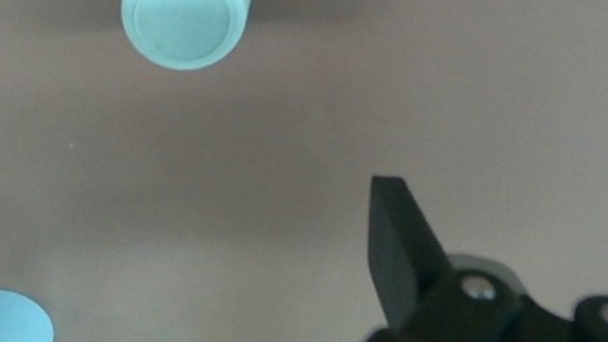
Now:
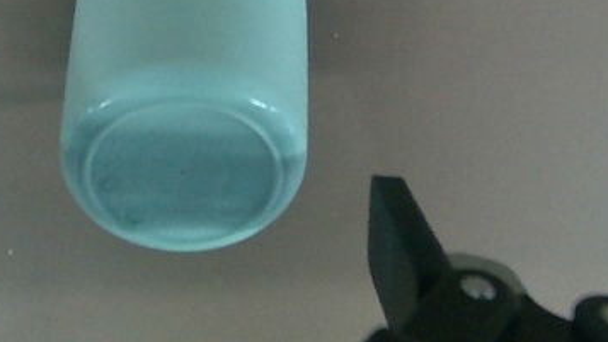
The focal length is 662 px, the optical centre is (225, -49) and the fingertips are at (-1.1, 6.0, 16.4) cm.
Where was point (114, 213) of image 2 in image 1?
[148, 41]
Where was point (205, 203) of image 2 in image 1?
[195, 35]
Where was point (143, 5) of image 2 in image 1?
out of view
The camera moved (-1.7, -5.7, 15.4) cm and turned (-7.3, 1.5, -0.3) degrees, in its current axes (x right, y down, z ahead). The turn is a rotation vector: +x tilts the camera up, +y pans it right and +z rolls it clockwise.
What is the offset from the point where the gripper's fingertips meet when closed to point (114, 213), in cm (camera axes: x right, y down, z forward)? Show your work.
Match in image 1: (148, 41)
Lens distortion: small
With the camera's turn undone = (148, 41) rotated by (7.3, -1.5, 0.3) degrees = (131, -44)
Parallax in y = -44 - 213 = -257 px
Pixels from centre = -44 - (-49) = 5 px
Depth = (focal length * move down - pixels from centre * move ahead) / parallax = (662 * (-5.7) - 5 * 15.4) / (-257) = (-3773.4 - 77) / (-257) = -3850.4 / (-257) = 15.0 cm
Right of the camera = (x - centre x) * depth / focal length = (114 - 225) * 15.0 / 662 = -2.5 cm
Down from the camera = (y - centre y) * depth / focal length = (213 - (-49)) * 15.0 / 662 = 5.9 cm
From the fingertips = (right, down, depth) - fingertips = (-2.5, 5.9, 15.0) - (-1.1, 6.0, 16.4) = (-1.4, -0.1, -1.4) cm
Is that point where the fingertips would close? yes
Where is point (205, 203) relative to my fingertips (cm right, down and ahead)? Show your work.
Match in image 1: (195, 35)
Lens distortion: small
With the camera's turn undone = (195, 35) rotated by (7.3, -1.5, 0.3) degrees = (178, -50)
Parallax in y = -50 - 203 = -253 px
Pixels from centre = -50 - (-49) = -1 px
Depth = (focal length * move down - pixels from centre * move ahead) / parallax = (662 * (-5.7) - (-1) * 15.4) / (-253) = (-3773.4 - (-15.4)) / (-253) = -3758 / (-253) = 14.9 cm
Right of the camera = (x - centre x) * depth / focal length = (205 - 225) * 14.9 / 662 = -0.5 cm
Down from the camera = (y - centre y) * depth / focal length = (203 - (-49)) * 14.9 / 662 = 5.7 cm
From the fingertips = (right, down, depth) - fingertips = (-0.5, 5.7, 14.9) - (-1.1, 6.0, 16.4) = (0.6, -0.3, -1.5) cm
Is that point where the fingertips would close? yes
